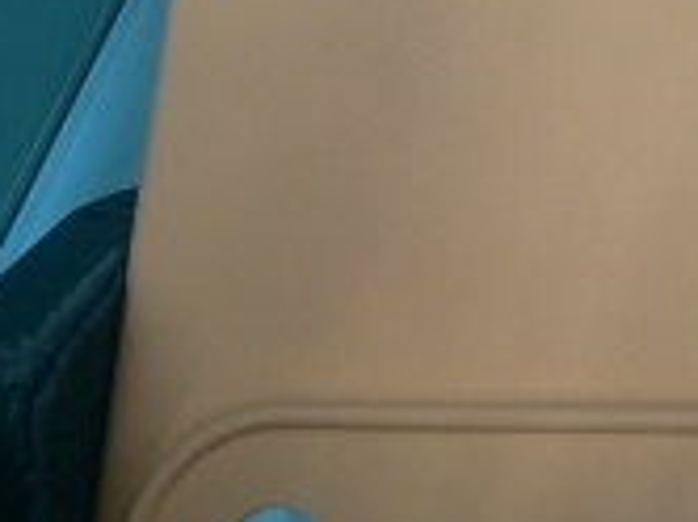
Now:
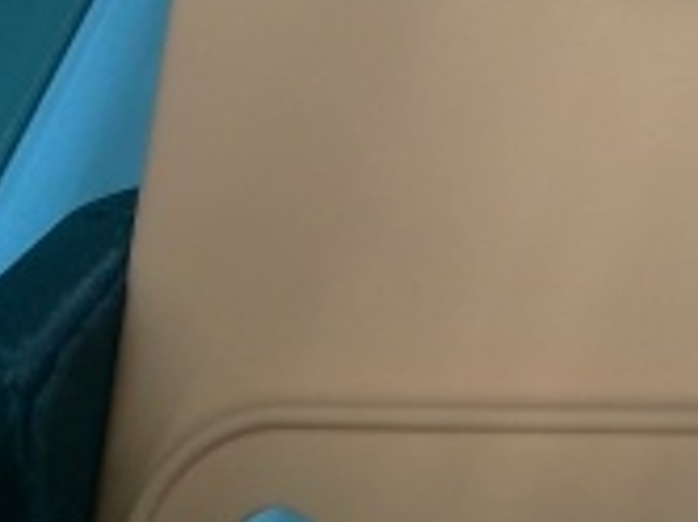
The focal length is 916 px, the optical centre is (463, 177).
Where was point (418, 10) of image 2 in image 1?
out of view
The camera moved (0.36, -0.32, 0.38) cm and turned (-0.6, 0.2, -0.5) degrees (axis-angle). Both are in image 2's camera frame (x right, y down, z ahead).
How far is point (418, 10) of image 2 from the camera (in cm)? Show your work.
In image 1: out of view, so can't triangulate
Depth by eye ≈ 8.4 cm
